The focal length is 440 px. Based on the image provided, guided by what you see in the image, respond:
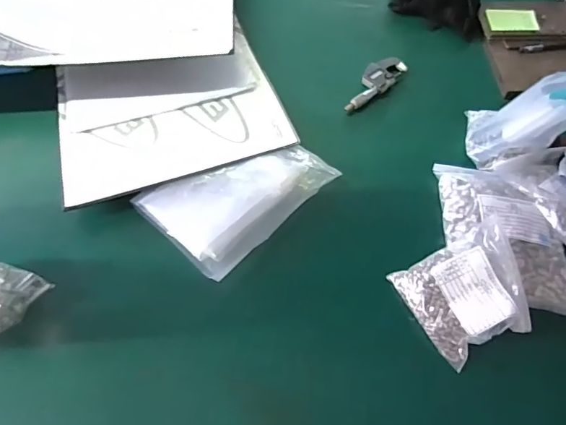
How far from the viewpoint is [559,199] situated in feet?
1.98

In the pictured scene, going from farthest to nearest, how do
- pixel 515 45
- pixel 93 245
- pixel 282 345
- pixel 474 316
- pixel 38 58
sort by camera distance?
pixel 515 45 → pixel 38 58 → pixel 93 245 → pixel 282 345 → pixel 474 316

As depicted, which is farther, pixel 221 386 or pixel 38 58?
pixel 38 58

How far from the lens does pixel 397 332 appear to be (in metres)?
0.58

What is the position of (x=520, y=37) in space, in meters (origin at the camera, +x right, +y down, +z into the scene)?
(0.469, -0.344, 0.822)

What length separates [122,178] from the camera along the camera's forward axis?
667 mm

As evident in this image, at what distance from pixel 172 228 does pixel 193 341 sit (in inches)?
5.93

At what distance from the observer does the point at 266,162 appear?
0.67 meters

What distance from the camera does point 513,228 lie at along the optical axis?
0.59 meters

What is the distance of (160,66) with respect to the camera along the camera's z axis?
0.80m

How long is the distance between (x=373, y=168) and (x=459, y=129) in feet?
0.59

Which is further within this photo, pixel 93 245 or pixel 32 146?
pixel 32 146

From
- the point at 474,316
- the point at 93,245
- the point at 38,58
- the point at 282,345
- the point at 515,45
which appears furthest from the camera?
the point at 515,45

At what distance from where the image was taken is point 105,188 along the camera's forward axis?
2.155ft

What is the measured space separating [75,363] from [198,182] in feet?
0.91

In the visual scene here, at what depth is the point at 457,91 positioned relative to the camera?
0.78 m

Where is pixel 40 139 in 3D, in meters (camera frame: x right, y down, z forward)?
(-0.406, -0.124, 0.784)

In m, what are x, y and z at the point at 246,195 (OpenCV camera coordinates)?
(-0.049, -0.025, 0.637)

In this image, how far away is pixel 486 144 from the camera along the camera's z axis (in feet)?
2.20

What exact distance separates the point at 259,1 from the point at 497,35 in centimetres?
47.3

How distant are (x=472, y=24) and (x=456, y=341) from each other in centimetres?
62.0

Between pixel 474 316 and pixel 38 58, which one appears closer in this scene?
pixel 474 316

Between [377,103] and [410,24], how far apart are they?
22.7 centimetres
